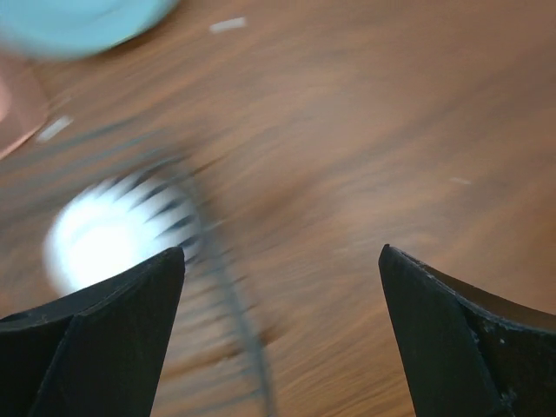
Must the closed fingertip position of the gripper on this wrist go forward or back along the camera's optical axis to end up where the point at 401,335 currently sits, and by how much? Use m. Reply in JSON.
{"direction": "back", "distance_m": 0.024}

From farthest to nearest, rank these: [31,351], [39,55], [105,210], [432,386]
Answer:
[39,55]
[105,210]
[432,386]
[31,351]

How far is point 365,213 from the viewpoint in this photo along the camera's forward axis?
1.051 feet

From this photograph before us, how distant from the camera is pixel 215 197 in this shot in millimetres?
318

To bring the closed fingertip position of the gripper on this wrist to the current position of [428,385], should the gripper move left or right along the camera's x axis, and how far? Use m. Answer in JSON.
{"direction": "right", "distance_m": 0.045}

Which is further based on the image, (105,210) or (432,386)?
(105,210)

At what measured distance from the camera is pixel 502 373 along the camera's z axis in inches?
2.66

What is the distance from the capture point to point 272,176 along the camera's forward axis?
315mm

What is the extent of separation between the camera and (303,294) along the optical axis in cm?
33.2

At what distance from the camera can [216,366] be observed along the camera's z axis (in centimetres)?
34.3

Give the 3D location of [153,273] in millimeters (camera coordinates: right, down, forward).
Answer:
(-45, 20, 117)

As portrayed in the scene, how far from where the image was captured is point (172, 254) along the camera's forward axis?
13.7 centimetres

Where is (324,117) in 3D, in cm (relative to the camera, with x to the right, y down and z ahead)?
(3.6, -8.7, 30.8)

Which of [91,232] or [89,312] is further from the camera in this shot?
[91,232]

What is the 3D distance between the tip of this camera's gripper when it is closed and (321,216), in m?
0.176

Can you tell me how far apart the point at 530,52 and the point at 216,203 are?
0.311m

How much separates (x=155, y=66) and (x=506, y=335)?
32.2cm

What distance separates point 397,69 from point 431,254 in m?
0.174

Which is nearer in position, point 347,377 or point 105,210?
point 105,210

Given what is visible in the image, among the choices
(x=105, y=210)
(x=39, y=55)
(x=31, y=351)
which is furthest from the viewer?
(x=39, y=55)

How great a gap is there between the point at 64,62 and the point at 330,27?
23.8 cm

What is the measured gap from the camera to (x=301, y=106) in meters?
0.306

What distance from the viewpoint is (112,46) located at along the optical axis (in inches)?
11.03

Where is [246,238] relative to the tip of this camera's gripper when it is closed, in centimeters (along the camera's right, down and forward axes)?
(-3.5, 0.5, 17.4)

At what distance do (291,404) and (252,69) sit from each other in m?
0.329

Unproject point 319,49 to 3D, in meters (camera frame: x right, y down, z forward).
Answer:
(0.030, -0.144, 0.299)
